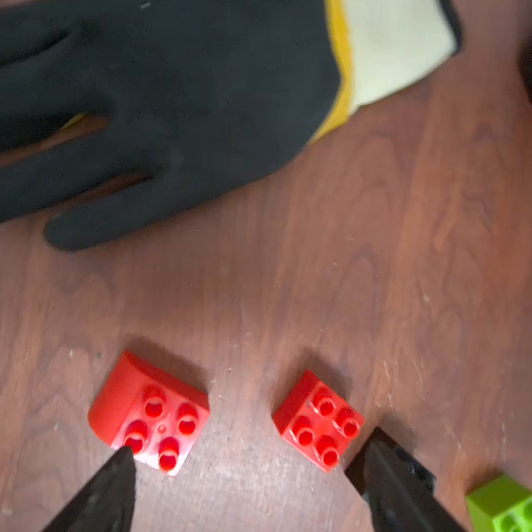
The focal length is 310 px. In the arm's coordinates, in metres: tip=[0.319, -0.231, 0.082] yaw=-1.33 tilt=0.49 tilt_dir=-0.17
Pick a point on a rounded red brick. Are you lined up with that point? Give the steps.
Rounded red brick: pixel (152, 416)
Spot straight below the gripper: (226, 377)
Error right in the image: about -0.034 m
Error up in the image: about -0.006 m
Image right, in the arm's axes = (cos(yaw), sin(yaw)) = (cos(-1.33), sin(-1.33)) = (0.238, -0.971)
Image up, in the arm's axes = (-sin(yaw), cos(yaw)) = (0.971, 0.238)
Move = error right * image right + error up * image up = -0.034 * (0.238, -0.971) + (-0.006) * (0.971, 0.238) = (-0.014, 0.032) m
New position = tip + move = (0.319, -0.231) + (-0.014, 0.032) = (0.305, -0.199) m
Distance to move = sqrt((-0.014)^2 + 0.032^2) = 0.035 m
Lined up (within 0.02 m)? 0.035 >= 0.02, so no
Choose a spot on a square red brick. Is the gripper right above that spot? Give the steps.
Square red brick: pixel (319, 425)
Spot straight below the gripper: (226, 377)
Error right in the image: about 0.043 m
Error up in the image: about -0.020 m
Image right, in the arm's axes = (cos(yaw), sin(yaw)) = (cos(-1.33), sin(-1.33)) = (0.238, -0.971)
Image up, in the arm's axes = (-sin(yaw), cos(yaw)) = (0.971, 0.238)
Move = error right * image right + error up * image up = 0.043 * (0.238, -0.971) + (-0.020) * (0.971, 0.238) = (-0.009, -0.047) m
New position = tip + move = (0.319, -0.231) + (-0.009, -0.047) = (0.310, -0.278) m
Distance to move = sqrt((-0.009)^2 + (-0.047)^2) = 0.048 m
Lined up (within 0.02 m)? 0.048 >= 0.02, so no
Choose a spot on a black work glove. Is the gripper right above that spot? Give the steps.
Black work glove: pixel (176, 100)
Spot straight below the gripper: (226, 377)
Error right in the image: about -0.023 m
Error up in the image: about 0.122 m
Image right, in the arm's axes = (cos(yaw), sin(yaw)) = (cos(-1.33), sin(-1.33)) = (0.238, -0.971)
Image up, in the arm's axes = (-sin(yaw), cos(yaw)) = (0.971, 0.238)
Move = error right * image right + error up * image up = -0.023 * (0.238, -0.971) + 0.122 * (0.971, 0.238) = (0.113, 0.051) m
New position = tip + move = (0.319, -0.231) + (0.113, 0.051) = (0.432, -0.180) m
Distance to move = sqrt(0.113^2 + 0.051^2) = 0.124 m
Lined up (within 0.02 m)? 0.124 >= 0.02, so no
